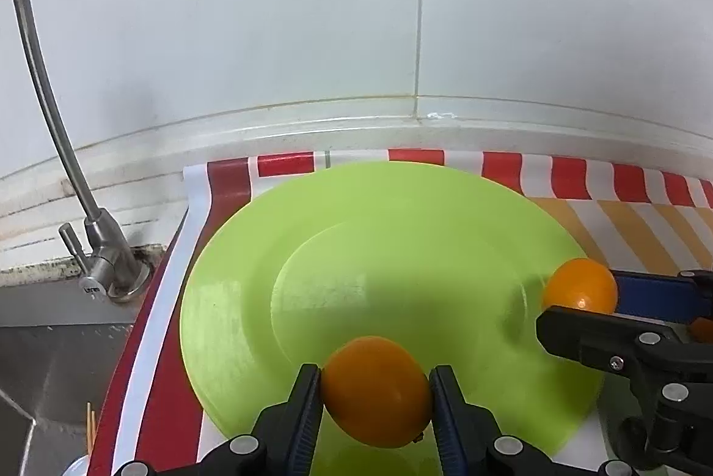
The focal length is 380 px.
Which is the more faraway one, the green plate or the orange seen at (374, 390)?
green plate

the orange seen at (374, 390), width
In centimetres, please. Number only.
3.0

